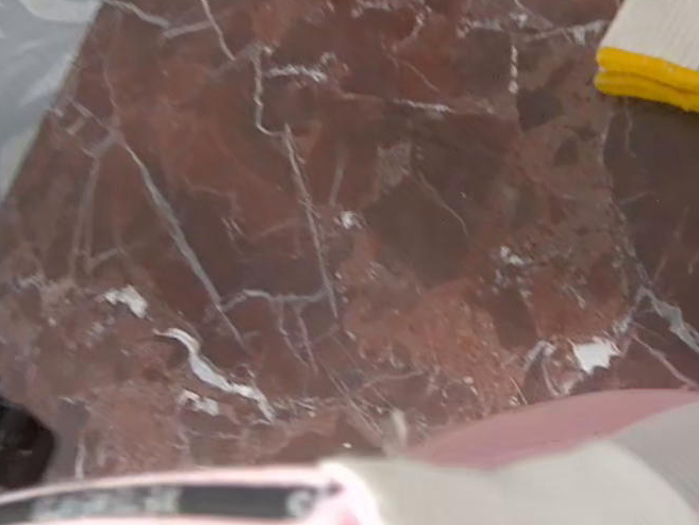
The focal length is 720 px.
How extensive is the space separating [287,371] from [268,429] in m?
0.032

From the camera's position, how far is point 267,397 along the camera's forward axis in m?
0.432

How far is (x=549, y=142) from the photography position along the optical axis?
0.363 m

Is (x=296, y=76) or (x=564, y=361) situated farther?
(x=296, y=76)

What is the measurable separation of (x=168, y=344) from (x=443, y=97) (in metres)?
0.235

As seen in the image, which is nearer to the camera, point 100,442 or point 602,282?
point 602,282

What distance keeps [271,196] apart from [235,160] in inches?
1.93

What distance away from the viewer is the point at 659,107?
1.083 ft

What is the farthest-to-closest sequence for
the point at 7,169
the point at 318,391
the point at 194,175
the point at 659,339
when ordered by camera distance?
the point at 7,169 > the point at 194,175 > the point at 318,391 > the point at 659,339

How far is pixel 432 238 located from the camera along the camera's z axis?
392 millimetres

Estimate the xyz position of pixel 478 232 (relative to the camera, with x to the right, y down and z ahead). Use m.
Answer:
(0.070, -0.015, 0.374)

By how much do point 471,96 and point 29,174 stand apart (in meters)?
0.429

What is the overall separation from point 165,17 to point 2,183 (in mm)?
251

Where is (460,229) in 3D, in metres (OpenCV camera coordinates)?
(0.062, -0.016, 0.382)

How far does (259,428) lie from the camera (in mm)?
430

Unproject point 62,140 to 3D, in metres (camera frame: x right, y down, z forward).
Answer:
(-0.231, -0.095, 0.654)

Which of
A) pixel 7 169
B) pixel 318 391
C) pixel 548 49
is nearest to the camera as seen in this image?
pixel 548 49

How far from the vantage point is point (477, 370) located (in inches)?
13.85

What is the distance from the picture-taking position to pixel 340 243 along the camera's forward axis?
43.1cm

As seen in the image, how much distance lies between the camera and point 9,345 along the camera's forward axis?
0.609 m

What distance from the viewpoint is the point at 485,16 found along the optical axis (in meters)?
0.412

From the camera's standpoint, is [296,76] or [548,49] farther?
[296,76]

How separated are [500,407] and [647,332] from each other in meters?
0.078
